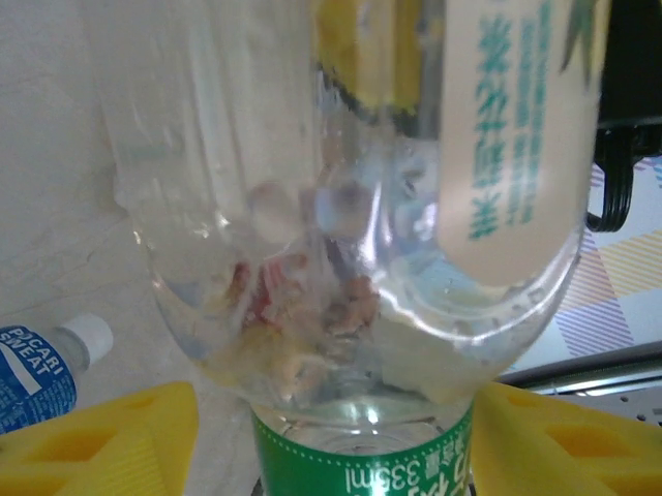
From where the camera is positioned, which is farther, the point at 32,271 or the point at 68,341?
the point at 32,271

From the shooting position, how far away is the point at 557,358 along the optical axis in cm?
66.8

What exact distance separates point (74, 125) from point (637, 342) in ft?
2.56

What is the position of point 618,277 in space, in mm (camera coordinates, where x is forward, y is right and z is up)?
(578, 421, -40)

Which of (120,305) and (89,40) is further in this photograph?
(89,40)

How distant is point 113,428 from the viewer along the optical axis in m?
0.07

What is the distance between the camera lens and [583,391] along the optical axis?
0.63m

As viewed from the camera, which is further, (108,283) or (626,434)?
(108,283)

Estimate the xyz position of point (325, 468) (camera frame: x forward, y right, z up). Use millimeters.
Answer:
(66, 0, -36)

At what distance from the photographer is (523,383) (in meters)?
0.68

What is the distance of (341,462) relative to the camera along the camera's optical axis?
0.211ft

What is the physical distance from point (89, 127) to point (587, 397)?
2.407 feet

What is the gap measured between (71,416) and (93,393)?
9.69 inches

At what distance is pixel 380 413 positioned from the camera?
6.3 centimetres

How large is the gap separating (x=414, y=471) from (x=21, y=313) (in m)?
0.29

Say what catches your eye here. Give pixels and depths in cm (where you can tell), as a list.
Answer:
- green-labelled bottle [362, 466]: 6.4 cm
- large clear bottle [362, 207]

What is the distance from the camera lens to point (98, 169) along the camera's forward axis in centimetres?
34.4

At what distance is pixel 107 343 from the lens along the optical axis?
25.5 centimetres
